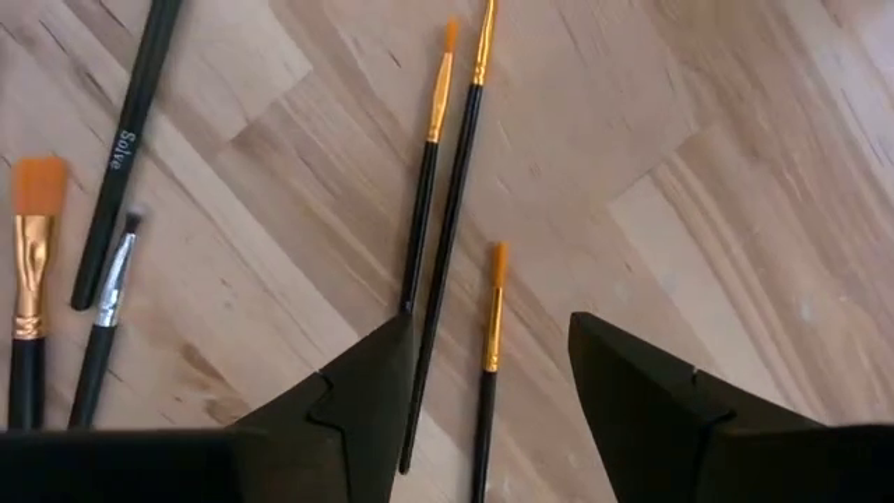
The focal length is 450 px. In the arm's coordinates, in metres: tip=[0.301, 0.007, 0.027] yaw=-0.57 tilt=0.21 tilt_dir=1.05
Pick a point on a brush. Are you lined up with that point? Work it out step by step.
Brush: at (38, 173)
Where the gripper would land: (489, 289)
Error right in the picture ≈ -0.139 m
Error up in the picture ≈ 0.037 m
Picture right, in the arm's axes = (cos(yaw), sin(yaw)) = (cos(-0.57), sin(-0.57)) = (0.842, -0.540)
Picture up, in the arm's axes = (-sin(yaw), cos(yaw)) = (0.540, 0.842)
Move = error right * picture right + error up * picture up = -0.139 * (0.842, -0.540) + 0.037 * (0.540, 0.842) = (-0.097, 0.106) m
Goal = tip + move = (0.301, 0.007) + (-0.097, 0.106) = (0.204, 0.113) m
Length of the move = sqrt((-0.097)^2 + 0.106^2) = 0.144 m
Lined up (within 0.02 m)? 0.144 >= 0.02, so no
